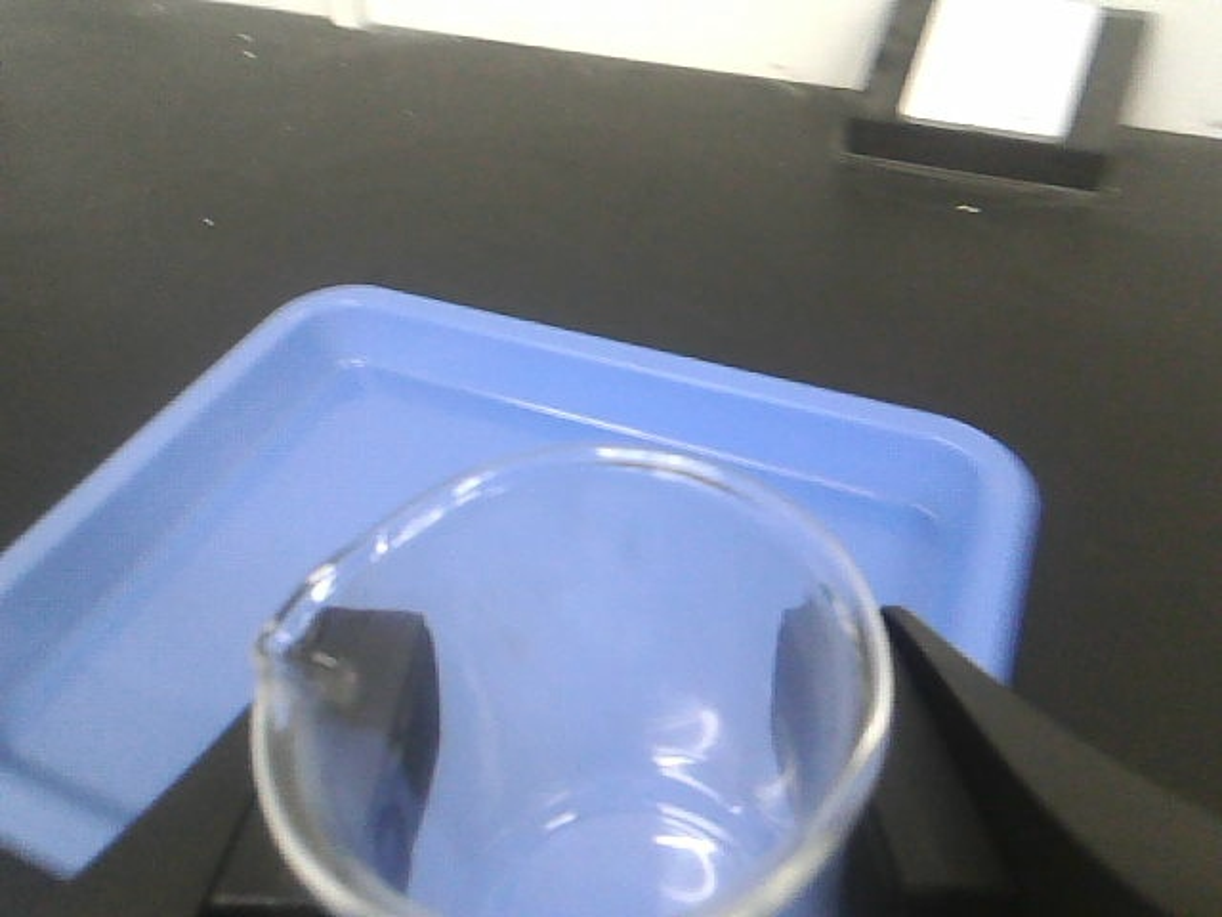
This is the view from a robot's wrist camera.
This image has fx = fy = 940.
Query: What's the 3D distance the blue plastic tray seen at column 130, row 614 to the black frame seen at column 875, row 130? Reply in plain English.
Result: Between the blue plastic tray seen at column 130, row 614 and the black frame seen at column 875, row 130, the distance is 46.5 centimetres.
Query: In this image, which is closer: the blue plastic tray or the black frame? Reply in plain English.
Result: Comparing how far the blue plastic tray and the black frame are from the camera, the nearer is the blue plastic tray.
